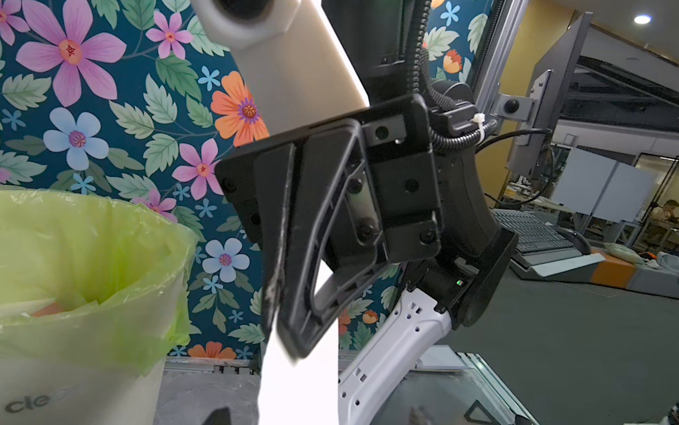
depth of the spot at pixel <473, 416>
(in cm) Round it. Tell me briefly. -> From the lens, the spot at pixel <473, 416> is about 71 cm away.
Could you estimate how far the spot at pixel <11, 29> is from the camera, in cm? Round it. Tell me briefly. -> In this image, the depth of the spot at pixel <11, 29> is roughly 46 cm.
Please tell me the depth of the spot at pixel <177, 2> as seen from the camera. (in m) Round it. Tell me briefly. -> The distance from the camera to the spot at pixel <177, 2> is 0.50 m.
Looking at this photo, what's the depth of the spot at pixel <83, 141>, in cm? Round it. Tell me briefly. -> The spot at pixel <83, 141> has a depth from the camera of 52 cm.
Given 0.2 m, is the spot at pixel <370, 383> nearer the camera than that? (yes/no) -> no
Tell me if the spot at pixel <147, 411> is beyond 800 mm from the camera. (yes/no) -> no
